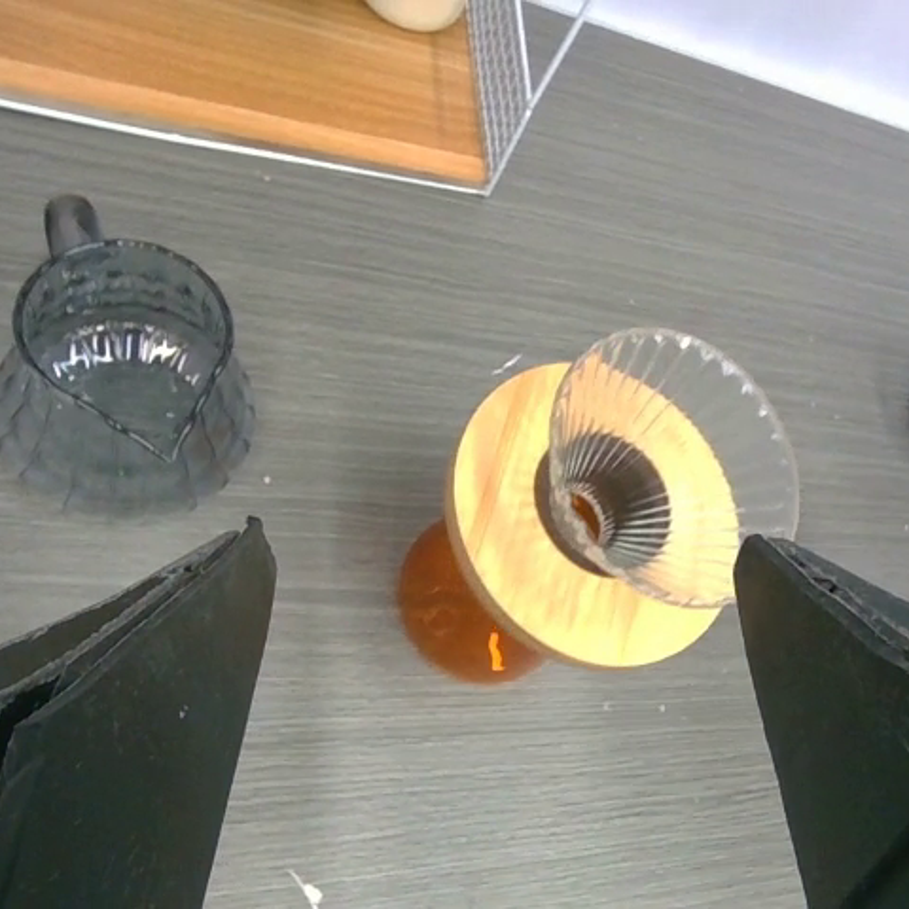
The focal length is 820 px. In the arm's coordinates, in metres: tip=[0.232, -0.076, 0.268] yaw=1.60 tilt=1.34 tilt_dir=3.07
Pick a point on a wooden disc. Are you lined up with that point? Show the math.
Wooden disc: at (574, 610)
Going straight down, the gripper lands at: (289, 733)
Offset right in the image ≈ 0.074 m
Offset up in the image ≈ 0.028 m
Image right, in the arm's axes = (cos(yaw), sin(yaw)) = (cos(1.60), sin(1.60)) = (-0.029, 1.000)
Image up, in the arm's axes = (-sin(yaw), cos(yaw)) = (-1.000, -0.029)
Move = offset right × image right + offset up × image up = 0.074 × (-0.029, 1.000) + 0.028 × (-1.000, -0.029) = (-0.030, 0.073) m
Goal = tip + move = (0.232, -0.076) + (-0.030, 0.073) = (0.202, -0.003) m
Length of the move = √((-0.030)² + 0.073²) = 0.079 m
Lined up (within 0.02 m)? 0.079 ≥ 0.02, so no
